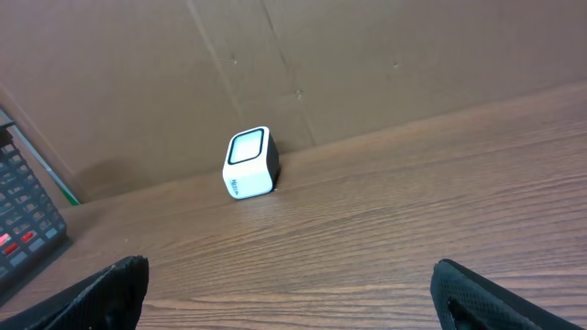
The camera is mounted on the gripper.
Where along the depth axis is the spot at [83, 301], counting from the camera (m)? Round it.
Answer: 0.07m
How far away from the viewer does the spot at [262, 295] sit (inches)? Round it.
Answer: 13in
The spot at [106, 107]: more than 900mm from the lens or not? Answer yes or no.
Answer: no
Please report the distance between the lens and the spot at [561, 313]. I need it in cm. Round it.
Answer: 22cm
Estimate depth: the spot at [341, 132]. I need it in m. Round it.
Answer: 0.63m
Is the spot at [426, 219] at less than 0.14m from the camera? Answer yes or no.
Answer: no
